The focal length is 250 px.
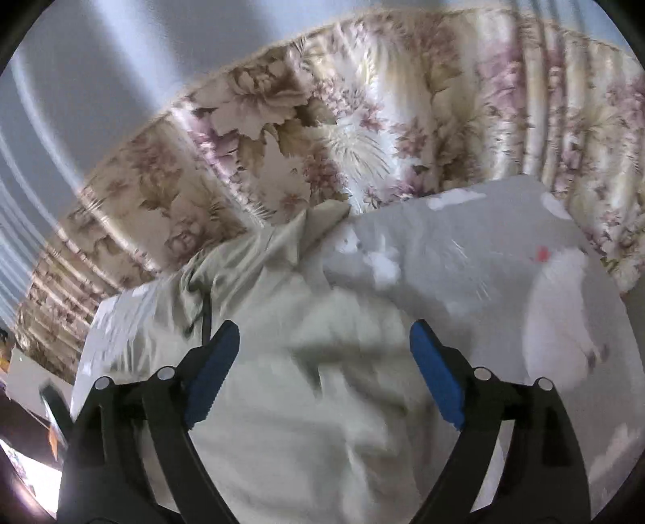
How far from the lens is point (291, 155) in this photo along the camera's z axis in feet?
1.234

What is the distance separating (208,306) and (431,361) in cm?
25.0

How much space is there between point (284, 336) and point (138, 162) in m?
0.388

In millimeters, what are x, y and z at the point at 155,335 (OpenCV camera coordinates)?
(-226, 103, 270)

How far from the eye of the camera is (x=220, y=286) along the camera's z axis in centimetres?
27.1

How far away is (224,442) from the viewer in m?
0.160

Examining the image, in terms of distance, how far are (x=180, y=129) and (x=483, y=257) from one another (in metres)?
0.451

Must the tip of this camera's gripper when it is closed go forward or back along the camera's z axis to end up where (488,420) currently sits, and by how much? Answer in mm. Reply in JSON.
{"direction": "back", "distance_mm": 81}

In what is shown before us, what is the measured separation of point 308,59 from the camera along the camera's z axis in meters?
0.260

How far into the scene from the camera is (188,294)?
276mm

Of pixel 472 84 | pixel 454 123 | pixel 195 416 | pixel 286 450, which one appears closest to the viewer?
pixel 195 416

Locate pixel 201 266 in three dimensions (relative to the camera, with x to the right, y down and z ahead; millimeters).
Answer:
(-161, 9, 304)

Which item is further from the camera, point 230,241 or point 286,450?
point 230,241

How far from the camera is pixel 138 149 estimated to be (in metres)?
0.311

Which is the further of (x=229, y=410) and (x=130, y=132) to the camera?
(x=130, y=132)

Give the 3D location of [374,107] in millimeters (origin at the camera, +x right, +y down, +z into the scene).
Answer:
(68, -199, 276)

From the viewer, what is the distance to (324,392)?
18.0 centimetres

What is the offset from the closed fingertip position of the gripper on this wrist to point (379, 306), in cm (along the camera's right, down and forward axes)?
(4.7, 0.3, 7.4)

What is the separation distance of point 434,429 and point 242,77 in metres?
0.441

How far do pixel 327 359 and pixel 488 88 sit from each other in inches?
15.43

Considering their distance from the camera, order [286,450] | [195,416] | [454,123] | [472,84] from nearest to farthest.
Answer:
[195,416], [286,450], [472,84], [454,123]

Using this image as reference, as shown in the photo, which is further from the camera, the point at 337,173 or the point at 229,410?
the point at 337,173

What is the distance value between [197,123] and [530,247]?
1.410 feet

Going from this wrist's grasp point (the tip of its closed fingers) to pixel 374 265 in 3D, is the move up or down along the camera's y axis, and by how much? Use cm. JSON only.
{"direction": "up", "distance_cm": 3.1}

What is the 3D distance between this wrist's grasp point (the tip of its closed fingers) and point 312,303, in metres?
0.098

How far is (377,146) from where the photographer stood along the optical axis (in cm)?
33.0

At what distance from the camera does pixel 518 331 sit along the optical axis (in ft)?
0.505
